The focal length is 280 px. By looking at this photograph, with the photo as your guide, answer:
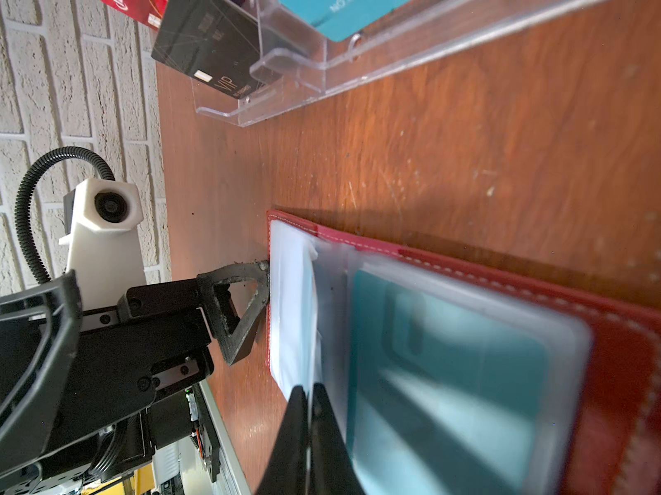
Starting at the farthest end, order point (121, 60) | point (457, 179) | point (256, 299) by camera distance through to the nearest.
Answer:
point (121, 60) → point (256, 299) → point (457, 179)

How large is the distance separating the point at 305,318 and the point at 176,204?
1.295 ft

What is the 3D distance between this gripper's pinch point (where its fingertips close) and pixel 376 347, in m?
0.030

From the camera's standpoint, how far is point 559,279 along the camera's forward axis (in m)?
0.066

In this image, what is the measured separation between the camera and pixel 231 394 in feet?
0.939

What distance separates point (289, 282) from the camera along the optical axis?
14.6 cm

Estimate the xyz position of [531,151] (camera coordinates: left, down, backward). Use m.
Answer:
(-0.045, -0.020, -0.066)

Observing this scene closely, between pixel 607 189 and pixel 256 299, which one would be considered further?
pixel 256 299

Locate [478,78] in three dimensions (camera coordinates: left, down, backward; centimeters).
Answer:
(-3.7, -4.0, -7.3)

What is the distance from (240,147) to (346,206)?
0.397 feet

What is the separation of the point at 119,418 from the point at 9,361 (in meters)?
0.055

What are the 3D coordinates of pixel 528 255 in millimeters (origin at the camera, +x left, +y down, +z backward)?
(-46, 2, -69)

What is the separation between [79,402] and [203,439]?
32.6cm

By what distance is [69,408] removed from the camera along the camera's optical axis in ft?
0.406

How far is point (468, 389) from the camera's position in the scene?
0.244ft

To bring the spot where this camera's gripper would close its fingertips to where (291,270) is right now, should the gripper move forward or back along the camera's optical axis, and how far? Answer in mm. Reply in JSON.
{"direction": "forward", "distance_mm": 48}

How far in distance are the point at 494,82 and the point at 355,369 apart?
9.5cm

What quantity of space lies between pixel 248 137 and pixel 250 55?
0.211ft

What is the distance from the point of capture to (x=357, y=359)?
10.8 cm

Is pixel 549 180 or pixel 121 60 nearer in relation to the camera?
pixel 549 180

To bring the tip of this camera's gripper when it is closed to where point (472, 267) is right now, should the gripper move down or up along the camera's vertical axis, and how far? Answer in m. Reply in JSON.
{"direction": "up", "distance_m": 0.043}

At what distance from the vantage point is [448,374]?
7.9 cm

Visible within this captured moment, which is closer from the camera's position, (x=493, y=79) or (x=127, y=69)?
(x=493, y=79)

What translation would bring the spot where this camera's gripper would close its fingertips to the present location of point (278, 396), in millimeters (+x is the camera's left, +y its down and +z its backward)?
(28, 48, -98)

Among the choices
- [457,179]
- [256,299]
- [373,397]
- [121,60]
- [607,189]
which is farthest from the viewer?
[121,60]

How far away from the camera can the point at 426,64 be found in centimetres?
8.2

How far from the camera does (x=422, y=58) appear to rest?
0.082 m
